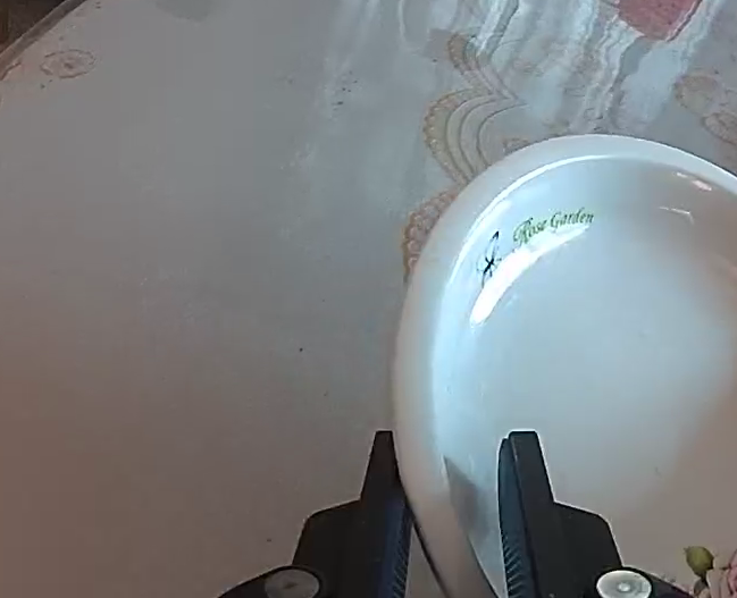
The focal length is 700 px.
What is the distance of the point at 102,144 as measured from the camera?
0.254 meters

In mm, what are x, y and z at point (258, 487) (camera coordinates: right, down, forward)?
(-30, 49, 178)

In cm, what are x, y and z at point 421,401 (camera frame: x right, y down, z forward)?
(0.8, 1.6, 10.8)

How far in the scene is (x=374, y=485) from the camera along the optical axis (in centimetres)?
10.1

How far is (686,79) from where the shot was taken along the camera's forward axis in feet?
1.457

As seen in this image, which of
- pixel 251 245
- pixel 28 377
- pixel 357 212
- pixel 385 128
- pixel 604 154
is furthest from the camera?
pixel 385 128

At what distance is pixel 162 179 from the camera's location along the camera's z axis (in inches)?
9.81

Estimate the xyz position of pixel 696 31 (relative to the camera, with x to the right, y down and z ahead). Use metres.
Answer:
(0.284, -0.236, 0.532)

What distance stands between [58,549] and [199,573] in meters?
0.036

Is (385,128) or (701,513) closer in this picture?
(701,513)

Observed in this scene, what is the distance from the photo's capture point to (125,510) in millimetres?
165

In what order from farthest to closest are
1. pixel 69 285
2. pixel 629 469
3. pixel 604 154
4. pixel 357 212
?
pixel 357 212 > pixel 69 285 > pixel 604 154 > pixel 629 469

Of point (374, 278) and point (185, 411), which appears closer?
point (185, 411)

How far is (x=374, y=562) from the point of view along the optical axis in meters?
0.084

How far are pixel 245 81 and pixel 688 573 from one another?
0.877 feet

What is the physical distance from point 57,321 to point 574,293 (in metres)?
0.148

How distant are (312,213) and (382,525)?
176mm

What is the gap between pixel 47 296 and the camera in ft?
0.662

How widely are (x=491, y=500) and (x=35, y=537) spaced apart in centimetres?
11.3

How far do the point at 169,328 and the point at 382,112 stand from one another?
0.156 m

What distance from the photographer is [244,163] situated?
26.5 cm

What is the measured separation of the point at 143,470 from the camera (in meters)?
0.174
